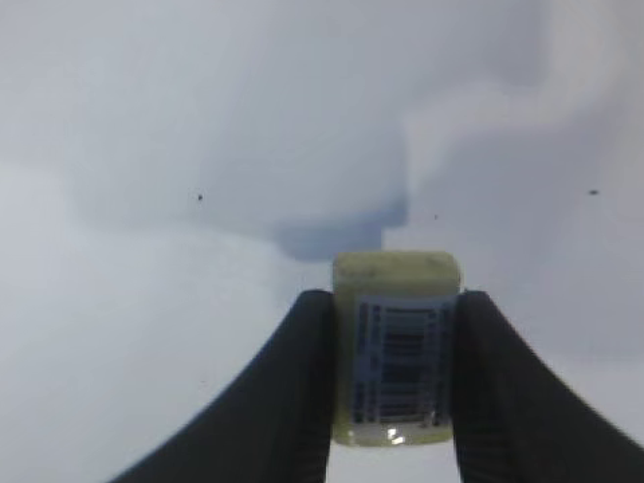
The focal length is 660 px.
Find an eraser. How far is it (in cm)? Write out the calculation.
Pixel: (395, 346)
Edges: (397, 251), (397, 446)
Apparent size = 446 - 251 = 195 px
True size ≈ 3.3 cm
Depth = focal length * true size / apparent size = 660 * 3.3 / 195 = 11.2 cm
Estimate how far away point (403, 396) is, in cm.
11.0
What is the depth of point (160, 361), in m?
0.155
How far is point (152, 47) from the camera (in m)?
0.141
